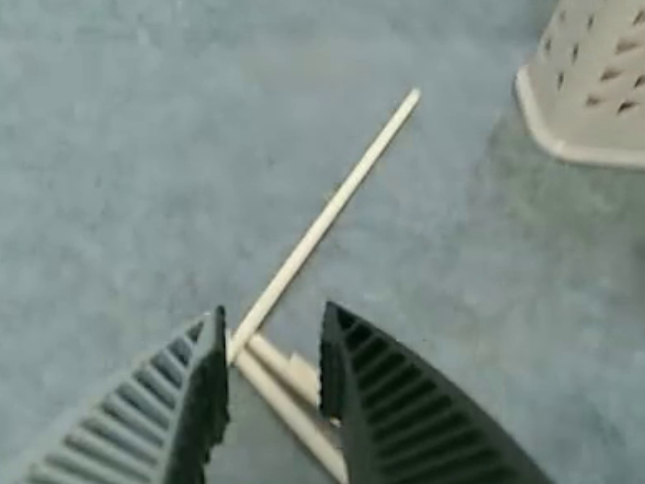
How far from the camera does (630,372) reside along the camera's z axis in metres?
0.27

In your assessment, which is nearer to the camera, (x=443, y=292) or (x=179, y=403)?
(x=179, y=403)

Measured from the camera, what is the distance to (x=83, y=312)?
235 millimetres

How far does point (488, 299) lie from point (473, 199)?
42mm

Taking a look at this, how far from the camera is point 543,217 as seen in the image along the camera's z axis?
0.977 feet

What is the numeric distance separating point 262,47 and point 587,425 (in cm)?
19.4

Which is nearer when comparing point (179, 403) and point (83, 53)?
point (179, 403)

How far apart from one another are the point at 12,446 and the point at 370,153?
0.544 feet

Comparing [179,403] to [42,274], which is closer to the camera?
[179,403]

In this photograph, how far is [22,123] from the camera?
263 millimetres

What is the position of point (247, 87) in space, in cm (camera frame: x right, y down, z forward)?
(-3.1, -6.4, 30.5)

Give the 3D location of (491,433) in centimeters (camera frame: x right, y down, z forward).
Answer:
(2.2, 2.5, 10.1)

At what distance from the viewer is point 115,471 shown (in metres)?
0.09

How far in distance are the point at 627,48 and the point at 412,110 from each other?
0.09 metres

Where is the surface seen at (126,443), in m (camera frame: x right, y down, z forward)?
(-0.025, 0.026, 0.097)

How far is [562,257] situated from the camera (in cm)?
29.1

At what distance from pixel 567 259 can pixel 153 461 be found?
228 millimetres

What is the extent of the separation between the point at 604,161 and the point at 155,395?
26.9 cm

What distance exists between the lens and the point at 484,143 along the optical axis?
314 millimetres

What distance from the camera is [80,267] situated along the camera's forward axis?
0.24 m

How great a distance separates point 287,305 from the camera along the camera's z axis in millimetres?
254
